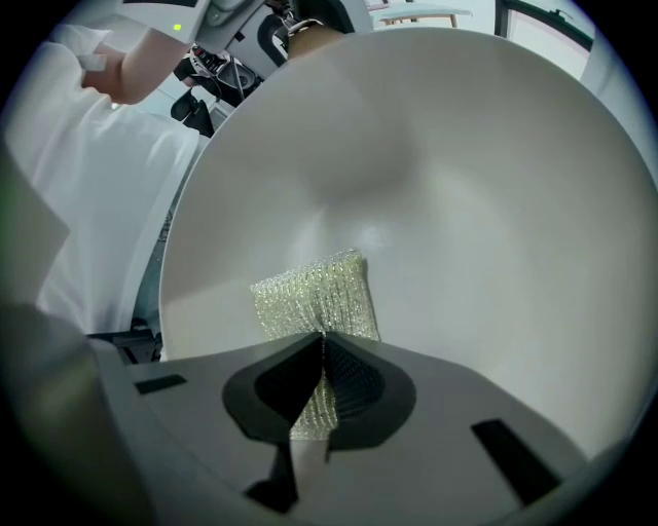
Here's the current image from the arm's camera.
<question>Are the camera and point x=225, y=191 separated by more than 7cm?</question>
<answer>yes</answer>
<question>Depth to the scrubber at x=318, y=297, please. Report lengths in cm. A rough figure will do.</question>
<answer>12cm.</answer>
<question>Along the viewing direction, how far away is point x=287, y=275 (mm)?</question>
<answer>Roughly 128mm.</answer>
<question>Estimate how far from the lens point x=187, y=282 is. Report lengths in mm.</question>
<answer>Approximately 96mm.</answer>
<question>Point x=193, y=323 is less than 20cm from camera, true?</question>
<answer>yes</answer>
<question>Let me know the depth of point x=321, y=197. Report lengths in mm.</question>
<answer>Somewhere near 136mm.</answer>
